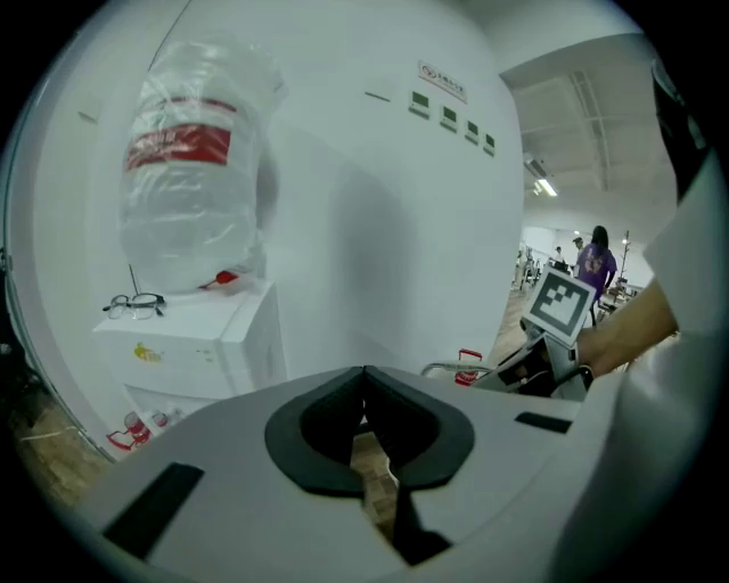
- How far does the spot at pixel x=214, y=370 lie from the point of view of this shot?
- The camera is 16.5 centimetres from the spot at pixel x=214, y=370.
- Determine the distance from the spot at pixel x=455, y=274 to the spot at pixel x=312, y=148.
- That's roughly 62.8 centimetres.
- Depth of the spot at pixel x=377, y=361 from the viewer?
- 61.0 centimetres from the camera.
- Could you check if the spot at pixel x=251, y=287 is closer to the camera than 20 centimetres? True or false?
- False.
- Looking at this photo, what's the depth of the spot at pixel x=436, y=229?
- I'd estimate 53.5 centimetres.
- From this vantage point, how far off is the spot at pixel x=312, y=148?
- I'd say 34.9 centimetres.
